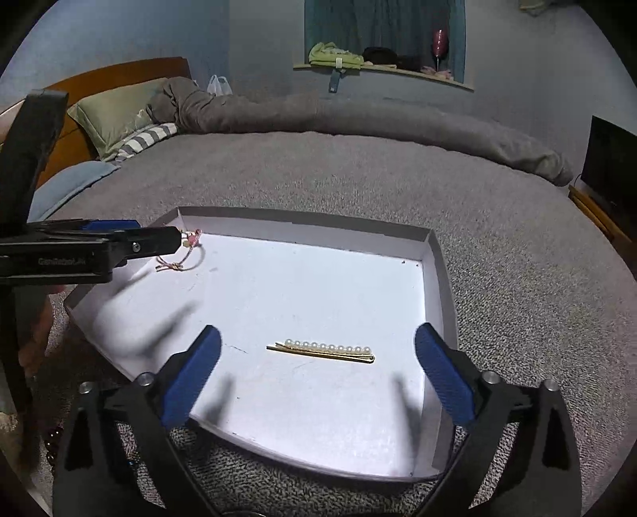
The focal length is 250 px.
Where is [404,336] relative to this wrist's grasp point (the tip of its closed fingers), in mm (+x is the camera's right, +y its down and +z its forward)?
(60, 15, 26)

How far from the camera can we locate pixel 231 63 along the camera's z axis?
1.715 metres

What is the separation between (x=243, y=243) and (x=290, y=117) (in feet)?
2.034

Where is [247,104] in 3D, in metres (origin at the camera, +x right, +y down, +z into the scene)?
(-0.250, -0.579, 0.749)

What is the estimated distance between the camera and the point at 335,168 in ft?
1.409

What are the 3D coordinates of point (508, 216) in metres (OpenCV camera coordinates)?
(0.310, -0.072, 0.299)

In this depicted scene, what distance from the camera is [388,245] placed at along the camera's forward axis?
0.217 m

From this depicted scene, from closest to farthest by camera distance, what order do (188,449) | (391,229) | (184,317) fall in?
(188,449) < (184,317) < (391,229)

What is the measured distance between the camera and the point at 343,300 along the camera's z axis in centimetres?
18.5

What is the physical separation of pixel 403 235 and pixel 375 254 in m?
0.033

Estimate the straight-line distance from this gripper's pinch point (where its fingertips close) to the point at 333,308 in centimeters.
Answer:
5.2

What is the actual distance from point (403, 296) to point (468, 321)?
0.058m

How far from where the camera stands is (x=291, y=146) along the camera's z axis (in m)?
0.568

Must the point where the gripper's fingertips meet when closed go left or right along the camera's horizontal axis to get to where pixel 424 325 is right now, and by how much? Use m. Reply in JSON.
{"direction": "right", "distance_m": 0.050}

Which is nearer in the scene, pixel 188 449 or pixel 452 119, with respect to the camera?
pixel 188 449

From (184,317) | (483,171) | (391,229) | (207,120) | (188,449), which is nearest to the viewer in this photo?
(188,449)

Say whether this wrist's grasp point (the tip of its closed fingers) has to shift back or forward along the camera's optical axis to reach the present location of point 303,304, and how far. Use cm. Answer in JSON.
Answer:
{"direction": "forward", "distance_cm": 5.5}

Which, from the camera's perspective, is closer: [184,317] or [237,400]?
[237,400]

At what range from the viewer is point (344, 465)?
92mm

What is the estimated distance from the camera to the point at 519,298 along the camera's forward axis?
0.562 ft

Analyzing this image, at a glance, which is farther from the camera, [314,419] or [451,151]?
[451,151]

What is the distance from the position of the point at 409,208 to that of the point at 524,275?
0.573ft

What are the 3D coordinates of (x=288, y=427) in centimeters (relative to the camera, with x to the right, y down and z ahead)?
(-1.5, 9.0, 11.1)

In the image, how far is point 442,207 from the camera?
313mm

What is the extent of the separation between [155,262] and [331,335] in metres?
0.206

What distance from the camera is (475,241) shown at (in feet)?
0.807

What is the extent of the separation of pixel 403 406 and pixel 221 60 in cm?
257.5
